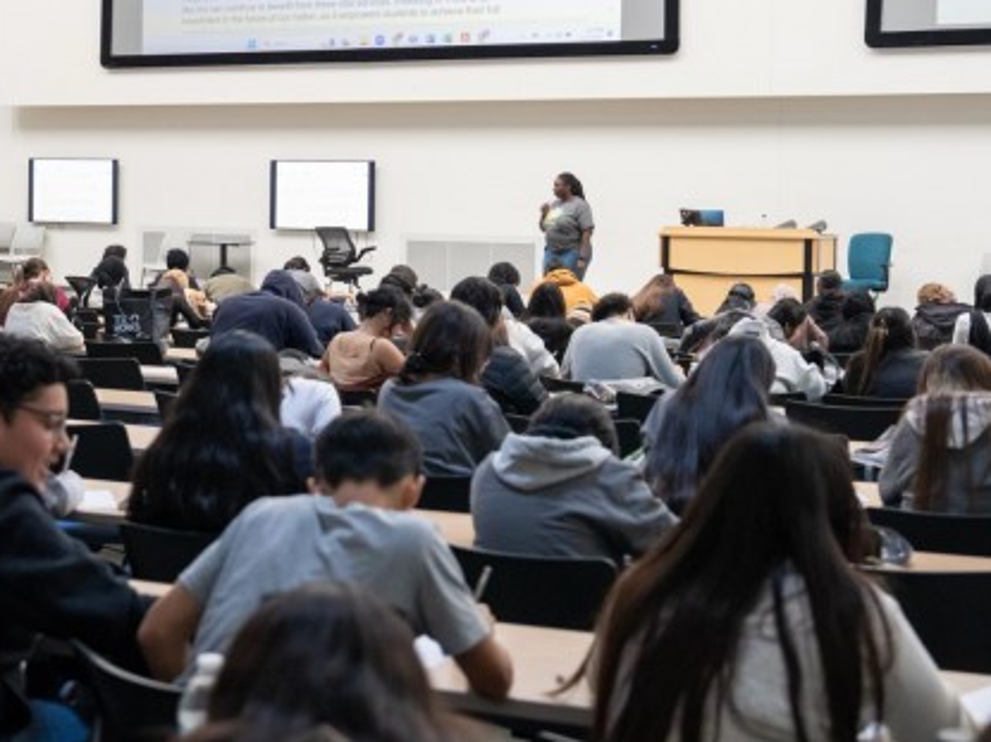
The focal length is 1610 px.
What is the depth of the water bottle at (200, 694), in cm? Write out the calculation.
Opposite edges: (210, 652), (184, 735)
True size ≈ 8.1 cm
Size in pixels = √((210 - 184)² + (735 - 652)²) = 87 px
Depth = focal length · true size / size in pixels = 1610 · 8.1 / 87 = 149.9 cm
